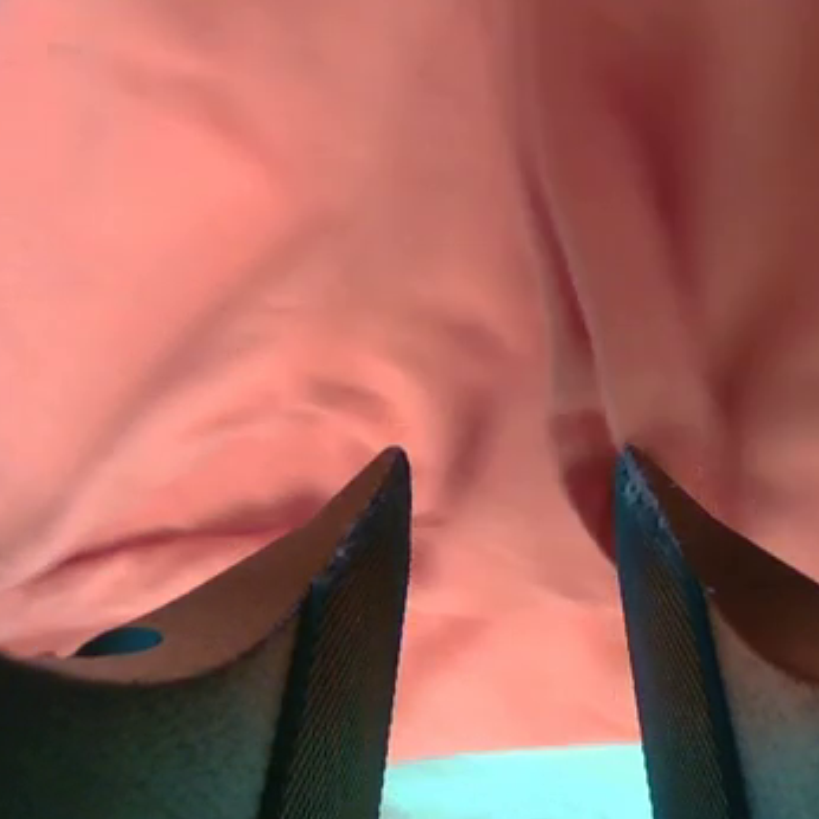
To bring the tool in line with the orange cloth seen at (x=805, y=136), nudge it right.
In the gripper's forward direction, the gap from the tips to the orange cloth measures 20 mm.
